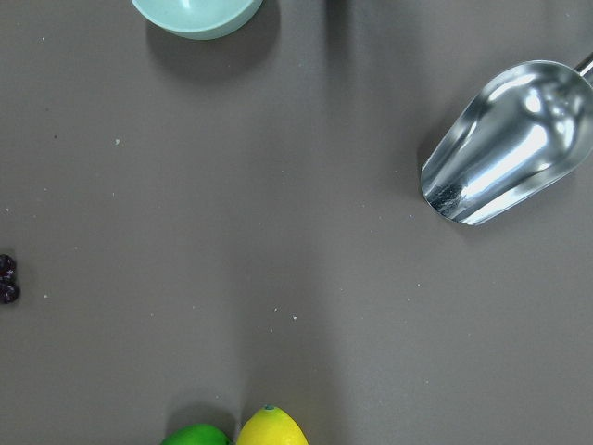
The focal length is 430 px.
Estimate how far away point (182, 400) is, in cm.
41.5
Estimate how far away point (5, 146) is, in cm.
44.6
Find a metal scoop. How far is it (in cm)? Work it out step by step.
Location: (523, 133)
Edge pixels: (485, 85), (544, 187)
Span in the image = sqrt((544 - 485)^2 + (187 - 85)^2) = 118 px
Real span: about 9.9 cm
Depth = focal length * real span / span in the image = 430 * 9.9 / 118 = 36.1 cm
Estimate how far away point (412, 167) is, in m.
0.395
